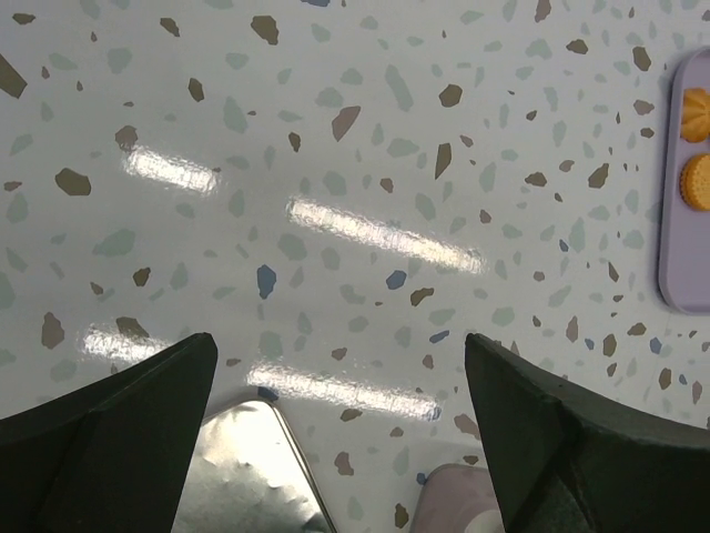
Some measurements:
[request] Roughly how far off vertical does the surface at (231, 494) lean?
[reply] 87 degrees
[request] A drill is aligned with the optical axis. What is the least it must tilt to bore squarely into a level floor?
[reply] 15 degrees
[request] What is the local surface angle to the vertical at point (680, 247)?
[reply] 90 degrees
